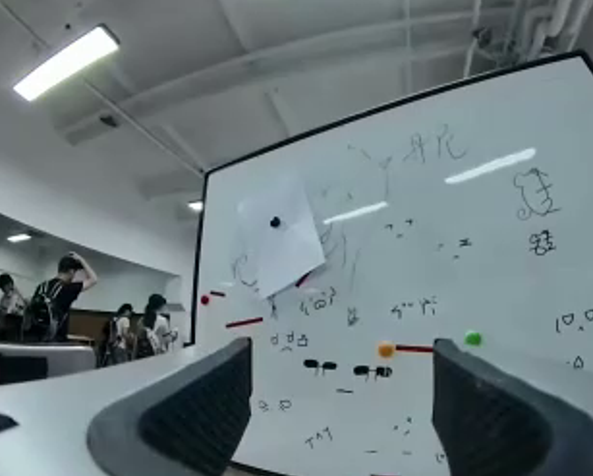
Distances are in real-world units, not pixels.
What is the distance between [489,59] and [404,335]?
258.0 cm

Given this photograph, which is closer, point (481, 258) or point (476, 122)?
point (481, 258)

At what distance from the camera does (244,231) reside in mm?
842

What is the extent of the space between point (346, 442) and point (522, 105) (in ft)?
2.703

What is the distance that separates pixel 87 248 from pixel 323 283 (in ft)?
15.446

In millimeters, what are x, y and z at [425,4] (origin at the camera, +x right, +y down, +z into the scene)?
(1015, -1887, 1766)

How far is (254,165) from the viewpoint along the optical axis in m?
0.898

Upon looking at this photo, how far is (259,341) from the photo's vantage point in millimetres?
724

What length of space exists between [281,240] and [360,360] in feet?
1.147

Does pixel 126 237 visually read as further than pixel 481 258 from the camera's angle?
Yes

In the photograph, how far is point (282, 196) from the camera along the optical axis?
0.793 metres

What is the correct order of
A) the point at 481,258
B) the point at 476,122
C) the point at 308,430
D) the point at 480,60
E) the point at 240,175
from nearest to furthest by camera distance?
the point at 481,258 < the point at 476,122 < the point at 308,430 < the point at 240,175 < the point at 480,60

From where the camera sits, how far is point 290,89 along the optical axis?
9.326 feet

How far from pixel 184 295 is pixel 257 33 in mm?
4661

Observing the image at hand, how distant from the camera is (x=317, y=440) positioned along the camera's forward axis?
582 millimetres

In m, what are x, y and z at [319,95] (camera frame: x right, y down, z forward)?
(0.225, -1.529, 2.902)

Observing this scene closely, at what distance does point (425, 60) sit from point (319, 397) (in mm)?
2894

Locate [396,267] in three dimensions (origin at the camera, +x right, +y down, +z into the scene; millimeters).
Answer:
(206, 65, 582)

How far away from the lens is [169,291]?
5625 mm

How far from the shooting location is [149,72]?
2.714m

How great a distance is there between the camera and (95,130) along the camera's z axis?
349.6cm

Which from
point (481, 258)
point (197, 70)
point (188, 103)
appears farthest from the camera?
point (188, 103)
